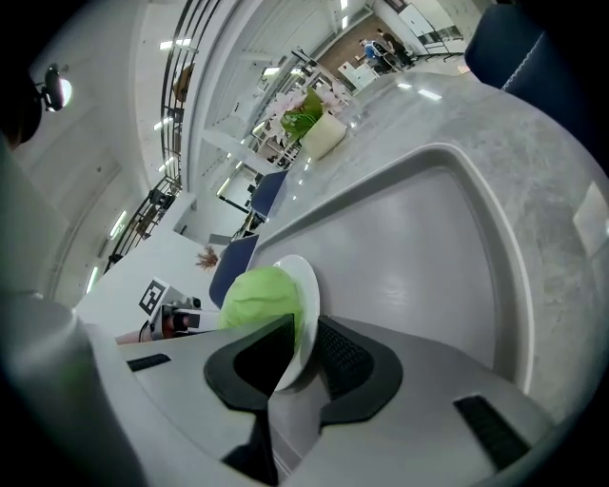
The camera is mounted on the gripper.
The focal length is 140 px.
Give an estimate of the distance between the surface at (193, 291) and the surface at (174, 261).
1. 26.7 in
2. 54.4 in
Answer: 1
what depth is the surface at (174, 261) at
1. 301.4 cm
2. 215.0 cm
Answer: 2
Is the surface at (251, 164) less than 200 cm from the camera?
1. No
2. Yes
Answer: 1
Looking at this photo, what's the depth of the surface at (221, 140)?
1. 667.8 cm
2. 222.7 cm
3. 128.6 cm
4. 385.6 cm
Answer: 2
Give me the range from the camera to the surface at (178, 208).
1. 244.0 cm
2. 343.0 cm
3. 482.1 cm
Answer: 2
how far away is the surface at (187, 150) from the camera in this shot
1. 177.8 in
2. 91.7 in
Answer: 2
